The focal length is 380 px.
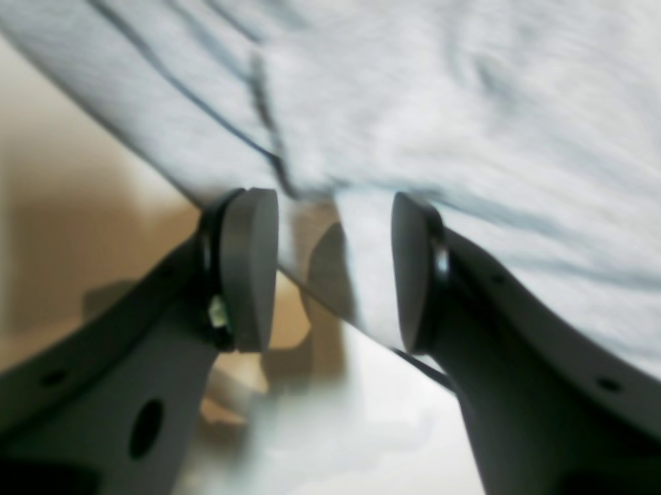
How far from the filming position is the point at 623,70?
0.170 m

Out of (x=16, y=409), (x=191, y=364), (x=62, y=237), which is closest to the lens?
(x=16, y=409)

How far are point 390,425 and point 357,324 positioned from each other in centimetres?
4.5

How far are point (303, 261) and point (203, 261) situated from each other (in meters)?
0.071

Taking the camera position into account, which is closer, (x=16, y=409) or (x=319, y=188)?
(x=16, y=409)

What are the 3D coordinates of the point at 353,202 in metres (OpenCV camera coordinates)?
(0.009, -0.018, 0.154)

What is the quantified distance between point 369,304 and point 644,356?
0.421ft

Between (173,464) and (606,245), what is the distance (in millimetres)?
181

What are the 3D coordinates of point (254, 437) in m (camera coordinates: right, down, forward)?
(-0.031, 0.077, 0.152)

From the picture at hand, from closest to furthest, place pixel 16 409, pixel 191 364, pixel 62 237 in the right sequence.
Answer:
pixel 16 409
pixel 191 364
pixel 62 237

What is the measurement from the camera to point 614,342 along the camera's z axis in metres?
0.167

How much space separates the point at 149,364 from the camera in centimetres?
6.6

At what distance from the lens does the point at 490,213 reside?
15.9cm

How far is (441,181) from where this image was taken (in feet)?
0.511

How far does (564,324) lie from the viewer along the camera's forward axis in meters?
0.066

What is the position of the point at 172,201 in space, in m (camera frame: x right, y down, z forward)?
(-0.063, -0.018, 0.150)

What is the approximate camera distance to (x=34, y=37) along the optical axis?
0.471 feet

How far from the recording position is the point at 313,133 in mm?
150

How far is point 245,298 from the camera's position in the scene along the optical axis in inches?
3.43

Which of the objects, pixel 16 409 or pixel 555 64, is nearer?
pixel 16 409

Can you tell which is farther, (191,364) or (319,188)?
(319,188)

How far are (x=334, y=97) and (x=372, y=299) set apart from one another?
84 millimetres

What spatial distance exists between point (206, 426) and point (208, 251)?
0.098m
